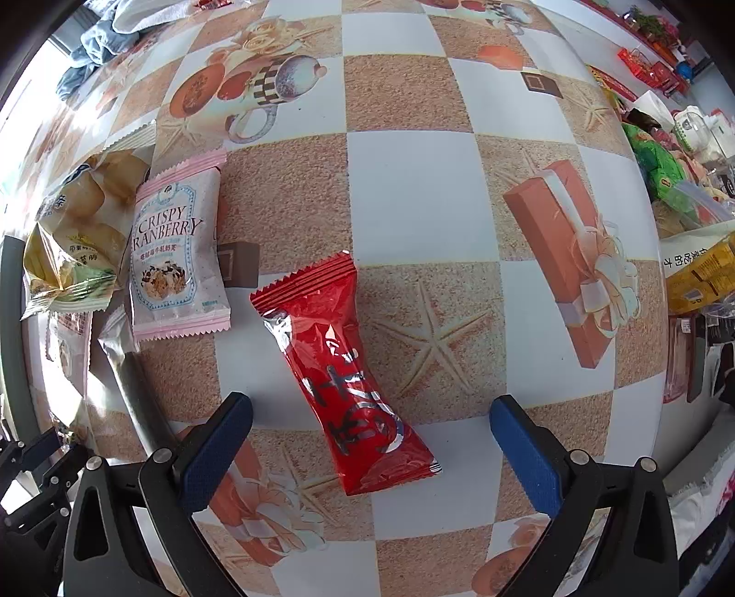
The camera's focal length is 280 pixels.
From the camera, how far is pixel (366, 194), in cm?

about 10.9 centimeters

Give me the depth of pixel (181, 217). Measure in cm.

about 9.2 centimeters

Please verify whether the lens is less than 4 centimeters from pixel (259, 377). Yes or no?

no

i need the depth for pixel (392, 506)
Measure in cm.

about 10.7 centimeters

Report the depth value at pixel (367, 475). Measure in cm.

about 9.5 centimeters

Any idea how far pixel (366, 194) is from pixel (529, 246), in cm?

about 7.5 centimeters

